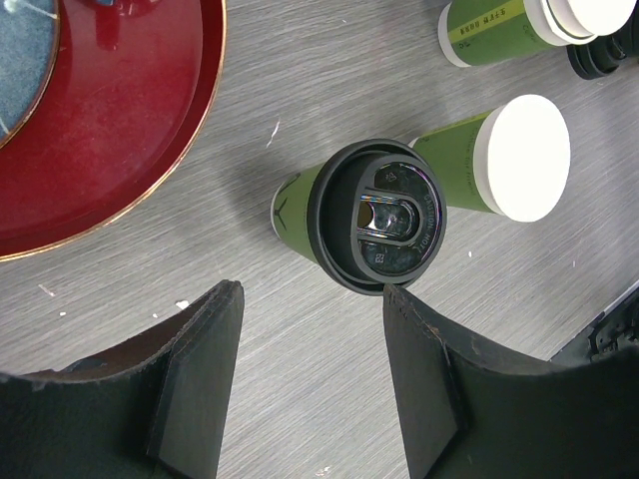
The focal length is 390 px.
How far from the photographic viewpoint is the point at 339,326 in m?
0.346

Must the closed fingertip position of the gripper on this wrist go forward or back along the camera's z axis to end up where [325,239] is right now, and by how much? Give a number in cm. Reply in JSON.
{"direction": "forward", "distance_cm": 6.0}

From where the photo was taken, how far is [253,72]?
11.40 inches

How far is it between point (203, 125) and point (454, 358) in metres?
0.225

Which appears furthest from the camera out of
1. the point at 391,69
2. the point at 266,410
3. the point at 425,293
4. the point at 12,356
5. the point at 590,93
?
the point at 590,93

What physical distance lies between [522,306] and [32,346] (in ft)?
1.544

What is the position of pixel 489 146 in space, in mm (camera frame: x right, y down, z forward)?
(110, -62, 254)

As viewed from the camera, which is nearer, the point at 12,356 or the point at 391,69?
the point at 12,356

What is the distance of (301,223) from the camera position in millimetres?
230

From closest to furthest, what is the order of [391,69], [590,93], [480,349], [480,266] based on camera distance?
[480,349] < [391,69] < [480,266] < [590,93]

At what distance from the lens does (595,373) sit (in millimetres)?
41

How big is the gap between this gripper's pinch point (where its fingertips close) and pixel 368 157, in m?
0.090

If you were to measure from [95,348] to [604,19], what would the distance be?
0.413 m

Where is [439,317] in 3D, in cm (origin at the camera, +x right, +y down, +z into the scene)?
(3.2, 2.0, 10.5)

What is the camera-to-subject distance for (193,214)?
281 millimetres

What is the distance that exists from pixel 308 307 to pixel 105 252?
0.158 m

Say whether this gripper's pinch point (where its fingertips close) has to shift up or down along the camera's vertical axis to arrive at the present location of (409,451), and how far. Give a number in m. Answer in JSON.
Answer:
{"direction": "down", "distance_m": 0.041}

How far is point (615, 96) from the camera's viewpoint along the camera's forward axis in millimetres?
499

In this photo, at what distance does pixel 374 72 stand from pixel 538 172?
6.16 inches

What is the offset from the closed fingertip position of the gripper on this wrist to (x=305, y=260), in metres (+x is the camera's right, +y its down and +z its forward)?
(-0.009, -0.002, 0.175)

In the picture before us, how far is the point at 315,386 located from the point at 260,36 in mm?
286

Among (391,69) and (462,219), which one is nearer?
(391,69)

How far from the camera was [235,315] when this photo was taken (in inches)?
5.41

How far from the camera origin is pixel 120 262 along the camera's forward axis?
0.262 meters

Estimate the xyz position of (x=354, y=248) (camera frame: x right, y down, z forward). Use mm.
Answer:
(17, 4, 197)

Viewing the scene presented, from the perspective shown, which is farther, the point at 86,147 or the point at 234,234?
the point at 234,234

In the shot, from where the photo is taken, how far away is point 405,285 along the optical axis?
226mm
